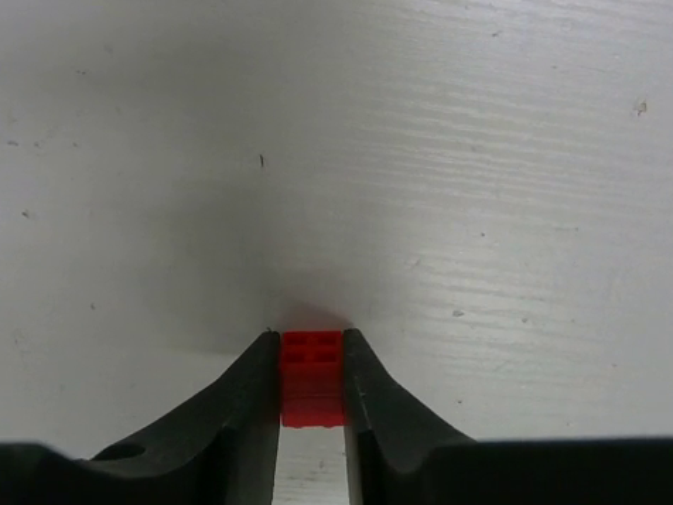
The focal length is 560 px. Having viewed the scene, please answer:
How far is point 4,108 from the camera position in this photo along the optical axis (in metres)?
0.127

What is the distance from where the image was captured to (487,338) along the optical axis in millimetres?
151

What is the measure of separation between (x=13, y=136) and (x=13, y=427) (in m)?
0.089

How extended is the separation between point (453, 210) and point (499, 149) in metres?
0.018

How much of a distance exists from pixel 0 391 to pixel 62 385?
0.019 meters

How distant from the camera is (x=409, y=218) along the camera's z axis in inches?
5.42

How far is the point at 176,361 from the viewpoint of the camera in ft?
0.505

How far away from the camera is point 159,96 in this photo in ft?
0.415

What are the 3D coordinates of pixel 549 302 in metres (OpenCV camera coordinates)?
(0.056, 0.013, 0.147)

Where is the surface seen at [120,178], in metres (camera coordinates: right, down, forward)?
(-0.052, -0.018, 0.134)

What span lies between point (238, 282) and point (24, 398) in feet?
0.247

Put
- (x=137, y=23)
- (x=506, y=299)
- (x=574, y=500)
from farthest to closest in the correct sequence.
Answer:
(x=506, y=299) > (x=137, y=23) > (x=574, y=500)

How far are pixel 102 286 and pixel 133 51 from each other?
0.196 feet

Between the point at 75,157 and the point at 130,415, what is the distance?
0.076m

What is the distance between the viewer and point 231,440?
8.8cm

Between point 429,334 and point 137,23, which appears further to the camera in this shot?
point 429,334

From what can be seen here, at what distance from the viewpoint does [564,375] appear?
0.512ft

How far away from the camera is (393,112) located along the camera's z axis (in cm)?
12.8

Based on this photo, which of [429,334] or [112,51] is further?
[429,334]

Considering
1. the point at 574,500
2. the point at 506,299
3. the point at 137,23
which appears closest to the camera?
the point at 574,500

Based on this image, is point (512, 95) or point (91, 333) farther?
point (91, 333)

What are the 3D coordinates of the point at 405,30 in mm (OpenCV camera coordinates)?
(15, -48, 121)

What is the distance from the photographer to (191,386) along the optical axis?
6.20 inches
